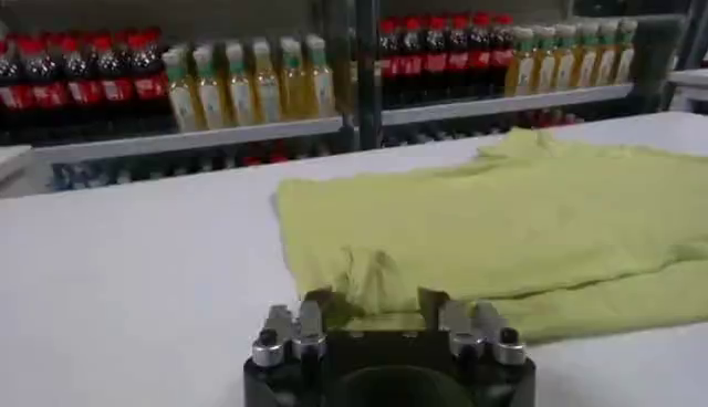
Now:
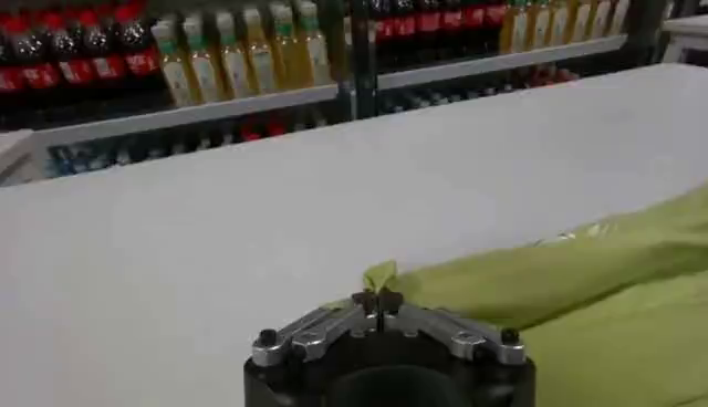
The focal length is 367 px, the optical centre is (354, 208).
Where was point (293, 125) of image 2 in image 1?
[296, 154]
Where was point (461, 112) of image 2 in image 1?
[462, 149]
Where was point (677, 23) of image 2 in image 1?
[682, 75]
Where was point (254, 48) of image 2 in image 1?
[262, 78]
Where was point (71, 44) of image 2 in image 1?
[82, 67]
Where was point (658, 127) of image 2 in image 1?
[667, 175]
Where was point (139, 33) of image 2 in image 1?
[150, 59]
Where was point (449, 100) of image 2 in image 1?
[454, 137]
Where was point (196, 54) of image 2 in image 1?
[203, 82]
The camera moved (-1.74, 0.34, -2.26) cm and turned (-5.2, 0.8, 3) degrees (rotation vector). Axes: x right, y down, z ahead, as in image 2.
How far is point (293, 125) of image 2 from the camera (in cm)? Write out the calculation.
In image 1: (296, 154)
Lens distortion: small
Corrected for the turn = (296, 154) rotated by (5.2, -0.8, -3) degrees = (286, 123)
Shift in x = 286 - 293 = -7 px, too small to triangulate
Depth ~ 119.1 cm
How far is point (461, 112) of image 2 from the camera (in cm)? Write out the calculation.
In image 1: (462, 149)
Lens distortion: small
Corrected for the turn = (462, 149) rotated by (5.2, -0.8, -3) degrees = (454, 109)
Shift in x = 454 - 461 = -7 px, too small to triangulate
Depth ~ 55.4 cm
